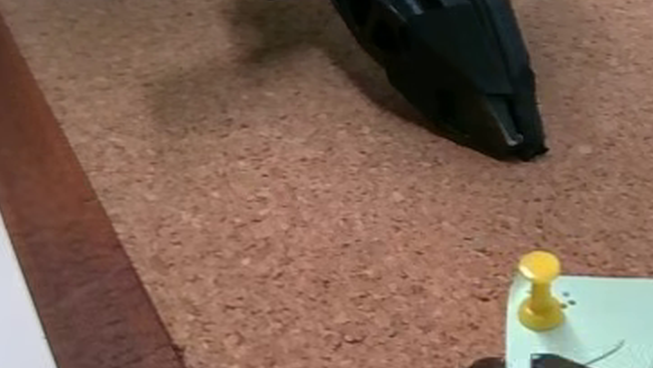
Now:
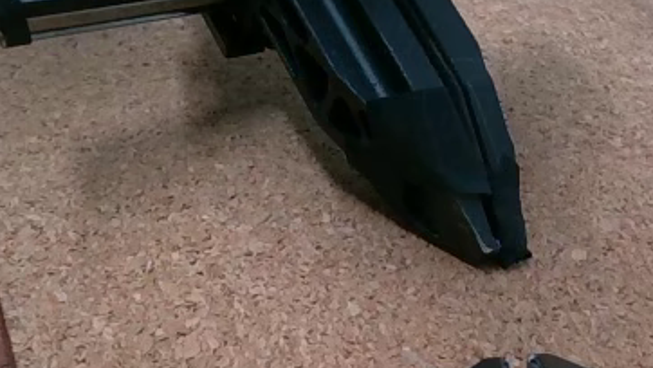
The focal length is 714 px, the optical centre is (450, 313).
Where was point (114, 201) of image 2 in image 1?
[182, 124]
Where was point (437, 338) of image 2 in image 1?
[470, 215]
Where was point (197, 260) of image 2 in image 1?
[261, 166]
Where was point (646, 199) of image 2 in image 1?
[641, 105]
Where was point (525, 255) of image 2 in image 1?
[542, 149]
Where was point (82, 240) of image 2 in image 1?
[159, 155]
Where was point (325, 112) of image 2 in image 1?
[363, 36]
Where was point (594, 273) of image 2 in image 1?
[599, 162]
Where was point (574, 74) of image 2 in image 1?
[573, 8]
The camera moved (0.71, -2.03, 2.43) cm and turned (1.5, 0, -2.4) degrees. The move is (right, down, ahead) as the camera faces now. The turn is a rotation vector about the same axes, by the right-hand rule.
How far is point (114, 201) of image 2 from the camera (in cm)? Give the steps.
Same point in image 1: (182, 124)
Lens distortion: small
Without the rotation = (182, 124) rotated by (-1.5, 0, 2.4) degrees = (192, 133)
Parallax in x = 192 - 114 = 78 px
Pixels from centre = 192 - 450 = -258 px
Depth = (focal length * move right - pixels from centre * move ahead) / parallax = (714 * 0.71 - (-258) * 2.43) / 78 = (506.94 - (-626.94)) / 78 = 1133.88 / 78 = 14.5 cm
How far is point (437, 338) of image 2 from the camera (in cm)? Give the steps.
Same point in image 1: (470, 215)
Lens distortion: small
Without the rotation = (470, 215) rotated by (-1.5, 0, 2.4) degrees = (474, 235)
Parallax in y = 235 - 338 = -103 px
Pixels from centre = 235 - 313 = -78 px
Depth = (focal length * move down - pixels from centre * move ahead) / parallax = (714 * (-2.03) - (-78) * 2.43) / (-103) = (-1449.42 - (-189.54)) / (-103) = -1259.88 / (-103) = 12.2 cm
